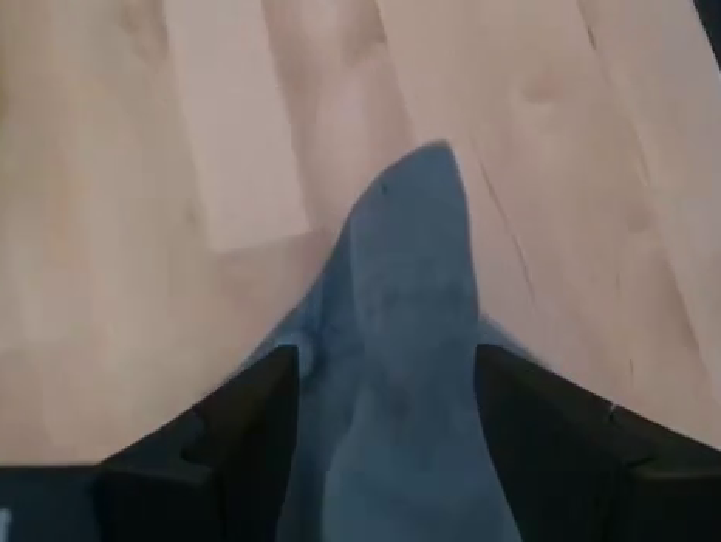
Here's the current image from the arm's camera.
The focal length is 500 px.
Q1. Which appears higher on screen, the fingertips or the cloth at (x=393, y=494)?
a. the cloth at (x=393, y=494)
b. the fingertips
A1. b.

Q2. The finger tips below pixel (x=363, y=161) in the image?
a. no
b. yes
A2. b.

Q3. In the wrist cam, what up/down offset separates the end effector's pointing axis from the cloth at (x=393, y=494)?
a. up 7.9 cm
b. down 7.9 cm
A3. b.

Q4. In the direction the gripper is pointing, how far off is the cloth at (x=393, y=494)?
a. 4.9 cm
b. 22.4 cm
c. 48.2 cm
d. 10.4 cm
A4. a.

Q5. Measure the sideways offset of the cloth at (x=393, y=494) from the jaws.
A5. right 0.8 cm

